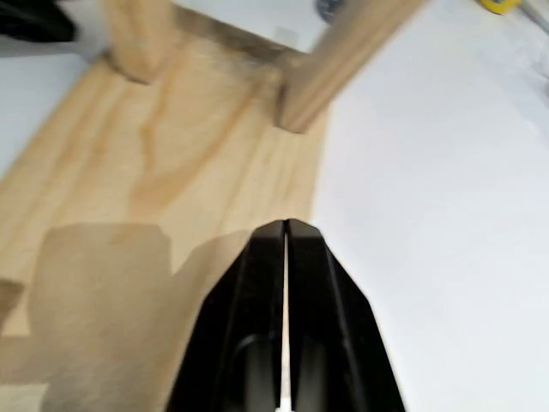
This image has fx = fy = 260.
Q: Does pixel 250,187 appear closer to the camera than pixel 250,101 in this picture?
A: Yes.
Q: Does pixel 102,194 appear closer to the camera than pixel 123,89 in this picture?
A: Yes.
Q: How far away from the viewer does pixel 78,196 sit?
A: About 12.8 centimeters.
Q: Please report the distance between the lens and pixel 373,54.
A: About 13.6 centimeters.
